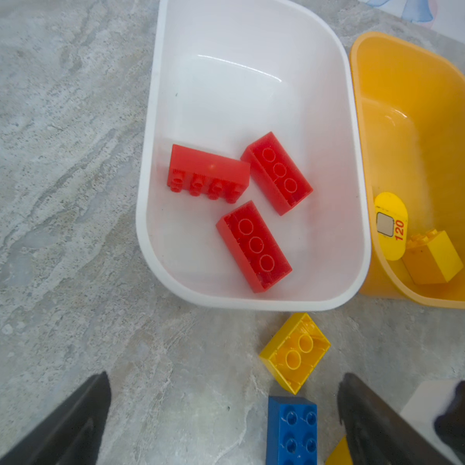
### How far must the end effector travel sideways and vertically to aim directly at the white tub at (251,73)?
The lateral and vertical move bringing the gripper in line with the white tub at (251,73) is 1.3 in right and 4.3 in up.

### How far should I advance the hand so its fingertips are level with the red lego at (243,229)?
For the fingertips to be even with the red lego at (243,229), the arm must advance 5.2 in.

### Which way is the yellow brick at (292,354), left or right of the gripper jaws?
With respect to the fingers, the yellow brick at (292,354) is located on the right.

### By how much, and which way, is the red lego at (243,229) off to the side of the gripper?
The lateral offset of the red lego at (243,229) from the gripper fingertips is 0.7 in right.

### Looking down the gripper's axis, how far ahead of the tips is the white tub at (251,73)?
Only counting the approach direction, the white tub at (251,73) is forward of the fingertip plane by 10.0 in.

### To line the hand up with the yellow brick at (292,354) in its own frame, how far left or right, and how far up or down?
To line the gripper up with the yellow brick at (292,354) in its own frame, it should move 2.2 in right and 3.1 in down.

